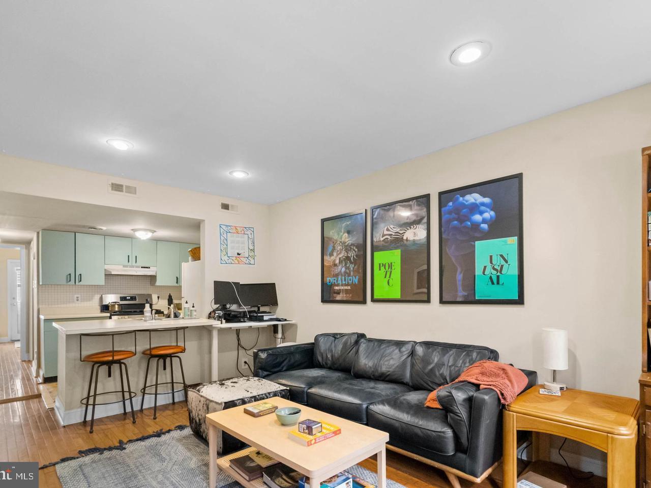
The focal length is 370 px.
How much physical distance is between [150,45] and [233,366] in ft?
14.0

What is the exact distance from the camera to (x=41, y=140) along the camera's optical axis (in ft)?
10.4

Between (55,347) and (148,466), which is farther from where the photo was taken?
(55,347)

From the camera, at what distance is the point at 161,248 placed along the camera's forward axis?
6887mm

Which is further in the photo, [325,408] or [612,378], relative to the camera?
[325,408]

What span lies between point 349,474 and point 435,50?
112 inches

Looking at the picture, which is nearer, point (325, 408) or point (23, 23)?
point (23, 23)

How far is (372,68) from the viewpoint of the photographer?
223 cm

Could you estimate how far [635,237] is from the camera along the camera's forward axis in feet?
7.95

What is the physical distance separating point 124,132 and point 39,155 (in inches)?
45.4

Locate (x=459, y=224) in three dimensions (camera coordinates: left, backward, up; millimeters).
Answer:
(-1199, -3326, 170)

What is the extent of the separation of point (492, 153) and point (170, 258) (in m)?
5.87

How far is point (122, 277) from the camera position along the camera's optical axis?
269 inches

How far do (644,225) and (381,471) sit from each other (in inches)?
81.9

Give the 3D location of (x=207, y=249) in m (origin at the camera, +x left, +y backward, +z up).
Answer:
(1.57, -4.94, -0.07)

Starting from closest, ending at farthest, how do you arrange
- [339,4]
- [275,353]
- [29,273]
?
[339,4] → [275,353] → [29,273]

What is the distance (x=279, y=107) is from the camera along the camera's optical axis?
2699mm

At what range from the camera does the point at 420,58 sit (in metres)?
2.13

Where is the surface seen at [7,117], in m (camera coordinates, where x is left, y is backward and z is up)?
(2.36, -2.77, 0.94)

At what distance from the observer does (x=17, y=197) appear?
146 inches

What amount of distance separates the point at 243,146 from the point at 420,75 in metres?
1.75

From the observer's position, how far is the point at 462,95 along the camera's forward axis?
8.34ft

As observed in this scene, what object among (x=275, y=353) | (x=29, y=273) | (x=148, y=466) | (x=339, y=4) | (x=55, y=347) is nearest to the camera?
(x=339, y=4)
